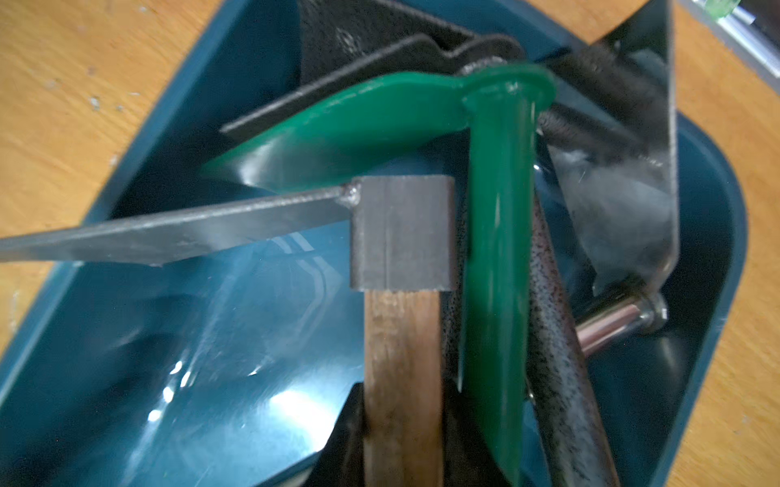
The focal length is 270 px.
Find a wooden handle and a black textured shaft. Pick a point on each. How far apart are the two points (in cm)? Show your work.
Wooden handle: pixel (402, 394), depth ≈ 6.8 cm
Black textured shaft: pixel (581, 464), depth ≈ 8.7 cm
Gap across the image ≈ 6.5 cm
Depth gap = 8.7 - 6.8 = 1.9 cm
Total distance = √(gap across the image² + depth gap²) = √(6.5² + 1.9²) = 6.8 cm
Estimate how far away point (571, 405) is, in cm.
9.0
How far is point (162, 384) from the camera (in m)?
0.150
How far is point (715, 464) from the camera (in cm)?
20.2
